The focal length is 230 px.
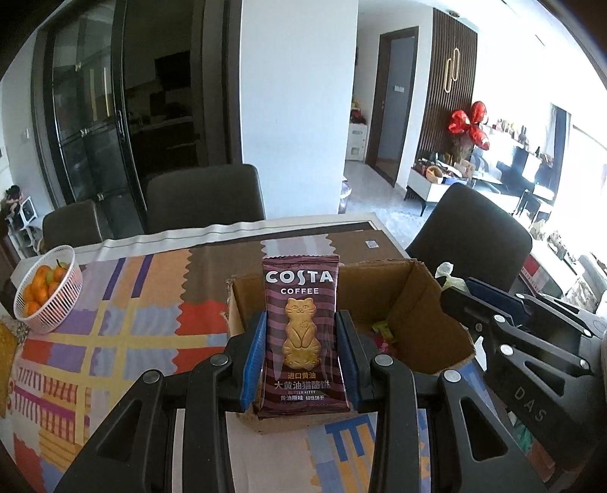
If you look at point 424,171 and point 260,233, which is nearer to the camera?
point 260,233

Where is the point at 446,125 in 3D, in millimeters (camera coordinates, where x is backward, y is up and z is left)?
(-1860, 1438, -1577)

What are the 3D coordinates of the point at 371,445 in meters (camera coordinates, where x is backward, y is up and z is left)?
(-0.224, -0.249, -0.094)

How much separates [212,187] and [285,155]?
28.18 inches

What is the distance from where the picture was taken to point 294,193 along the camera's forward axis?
1.401m

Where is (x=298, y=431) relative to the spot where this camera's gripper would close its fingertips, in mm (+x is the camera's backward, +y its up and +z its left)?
(-112, -191, 2)

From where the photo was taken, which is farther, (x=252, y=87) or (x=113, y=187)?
(x=113, y=187)

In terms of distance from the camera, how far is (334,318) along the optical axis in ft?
0.392

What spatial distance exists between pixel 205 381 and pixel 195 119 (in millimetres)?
1604

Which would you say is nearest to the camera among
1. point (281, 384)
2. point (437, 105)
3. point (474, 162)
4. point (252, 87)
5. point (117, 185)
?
point (281, 384)

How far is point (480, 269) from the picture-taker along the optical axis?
0.570 metres

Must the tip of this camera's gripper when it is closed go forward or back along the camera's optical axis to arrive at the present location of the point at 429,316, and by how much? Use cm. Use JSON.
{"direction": "forward", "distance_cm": 12.6}

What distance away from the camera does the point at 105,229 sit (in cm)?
132.2

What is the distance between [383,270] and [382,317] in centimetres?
12.0

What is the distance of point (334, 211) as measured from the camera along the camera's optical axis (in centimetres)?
155.0

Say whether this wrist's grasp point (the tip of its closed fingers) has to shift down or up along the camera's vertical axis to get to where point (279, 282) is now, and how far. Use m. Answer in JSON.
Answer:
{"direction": "up", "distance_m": 0.021}

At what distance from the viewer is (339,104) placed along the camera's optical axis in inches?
42.25

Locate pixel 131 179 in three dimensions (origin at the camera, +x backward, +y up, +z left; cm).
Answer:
(-116.8, 51.3, 110.5)

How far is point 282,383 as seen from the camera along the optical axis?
102 mm

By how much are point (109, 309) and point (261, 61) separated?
1205mm

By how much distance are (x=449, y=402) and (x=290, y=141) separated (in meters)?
1.324

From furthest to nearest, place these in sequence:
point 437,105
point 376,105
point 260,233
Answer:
point 376,105, point 437,105, point 260,233

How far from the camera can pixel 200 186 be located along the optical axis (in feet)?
2.062

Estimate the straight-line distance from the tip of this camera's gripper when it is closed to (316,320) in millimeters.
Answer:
15

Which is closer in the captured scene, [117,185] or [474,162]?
[117,185]

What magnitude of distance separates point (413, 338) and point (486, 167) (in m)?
3.515

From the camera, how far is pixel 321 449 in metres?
0.224
